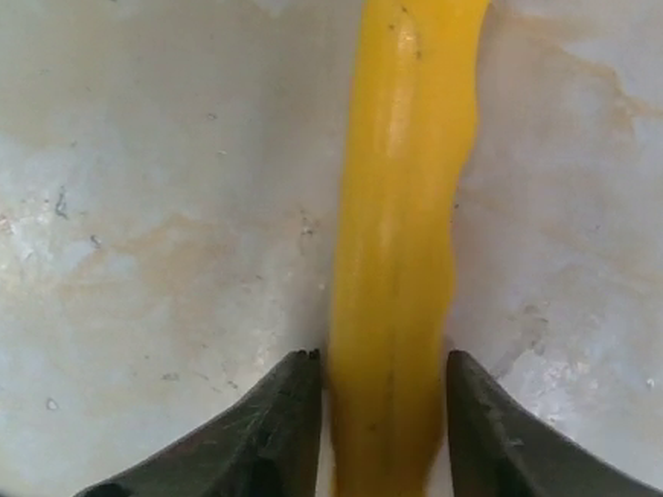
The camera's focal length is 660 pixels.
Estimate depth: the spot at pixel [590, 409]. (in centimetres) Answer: 14.7
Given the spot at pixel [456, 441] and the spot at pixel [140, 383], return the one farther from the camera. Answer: spot at pixel [140, 383]
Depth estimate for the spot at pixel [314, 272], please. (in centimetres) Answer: 15.4
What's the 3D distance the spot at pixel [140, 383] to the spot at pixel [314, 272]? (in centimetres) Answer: 4.8
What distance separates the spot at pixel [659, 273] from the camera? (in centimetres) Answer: 14.6
